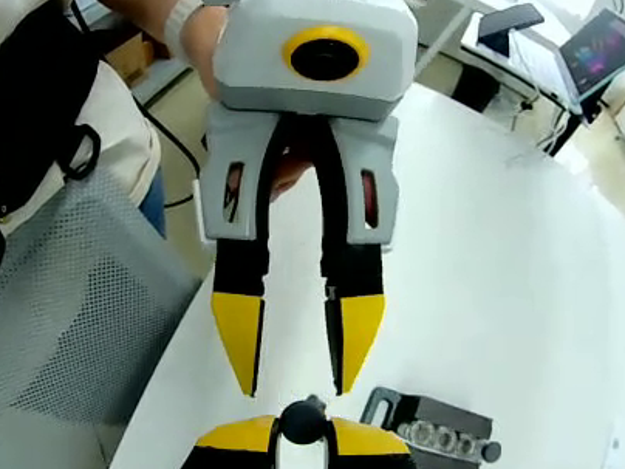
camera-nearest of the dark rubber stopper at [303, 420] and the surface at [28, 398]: The dark rubber stopper at [303, 420]
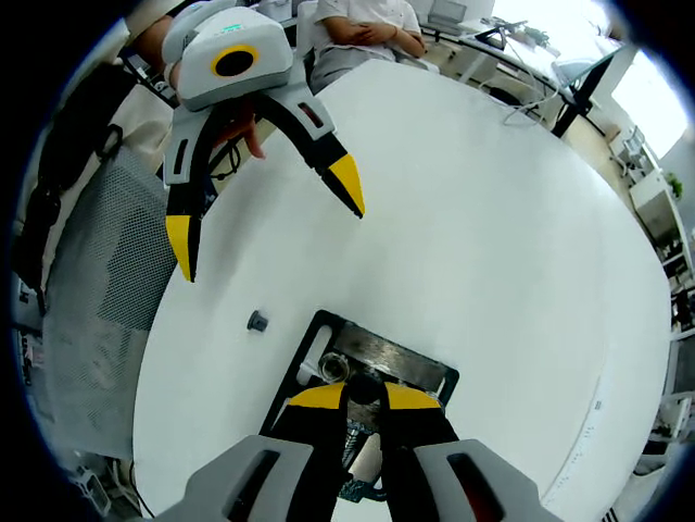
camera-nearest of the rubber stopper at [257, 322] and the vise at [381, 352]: The vise
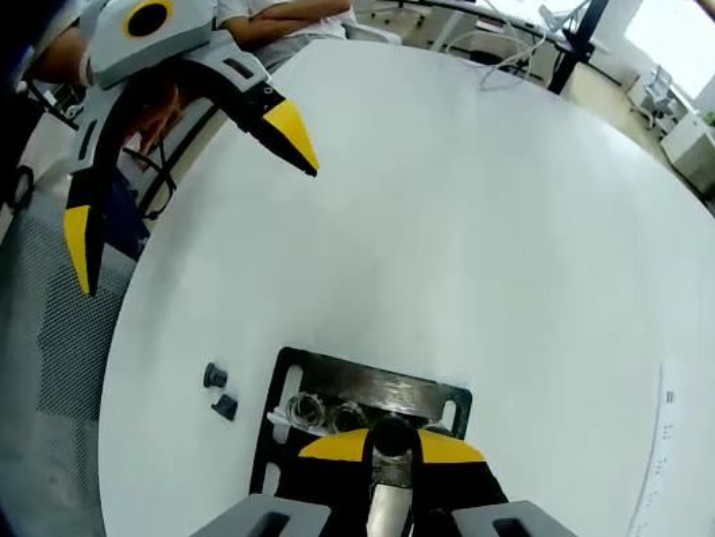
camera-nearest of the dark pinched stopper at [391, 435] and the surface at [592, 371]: The dark pinched stopper at [391, 435]
